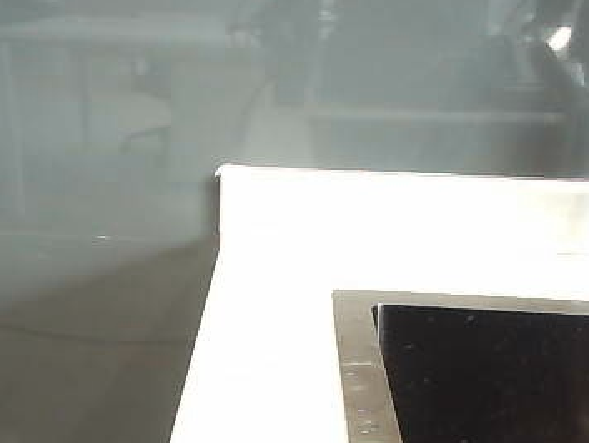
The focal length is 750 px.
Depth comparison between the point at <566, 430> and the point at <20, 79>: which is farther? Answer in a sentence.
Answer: The point at <20, 79> is further away.
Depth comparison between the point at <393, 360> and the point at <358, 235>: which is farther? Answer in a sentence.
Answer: The point at <358, 235> is further away.
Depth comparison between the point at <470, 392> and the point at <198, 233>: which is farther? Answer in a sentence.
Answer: The point at <198, 233> is further away.
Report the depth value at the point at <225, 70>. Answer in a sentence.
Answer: It's about 59.5 cm away.
